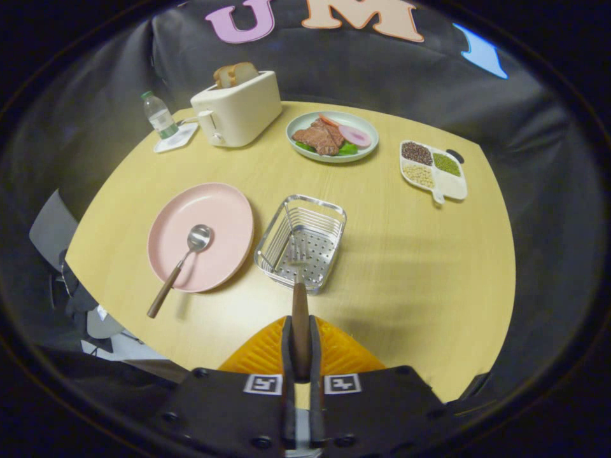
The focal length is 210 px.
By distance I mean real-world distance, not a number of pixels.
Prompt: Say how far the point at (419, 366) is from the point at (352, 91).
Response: 32.6 inches

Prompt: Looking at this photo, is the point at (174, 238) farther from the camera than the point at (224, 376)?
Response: Yes

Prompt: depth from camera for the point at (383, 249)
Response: 12.5 inches

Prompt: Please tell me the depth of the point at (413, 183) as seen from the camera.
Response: 14.3 inches

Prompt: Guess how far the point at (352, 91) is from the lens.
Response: 20.8 inches

